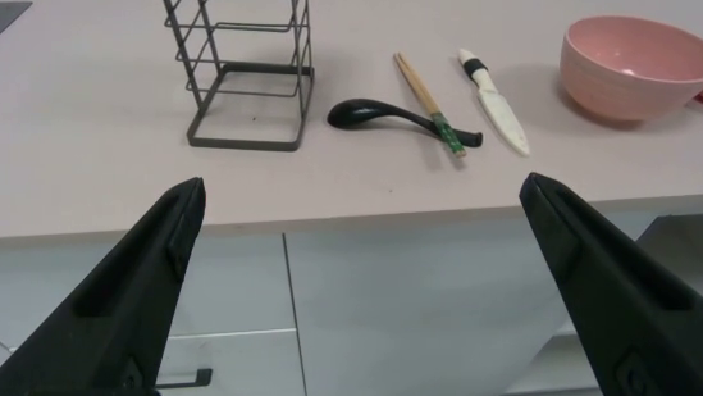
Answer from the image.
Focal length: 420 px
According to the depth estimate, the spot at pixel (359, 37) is 619 mm from the camera.
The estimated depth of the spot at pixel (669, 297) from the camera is 83 mm.
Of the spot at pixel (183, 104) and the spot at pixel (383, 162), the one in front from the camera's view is the spot at pixel (383, 162).
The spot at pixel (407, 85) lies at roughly 518 mm from the camera.
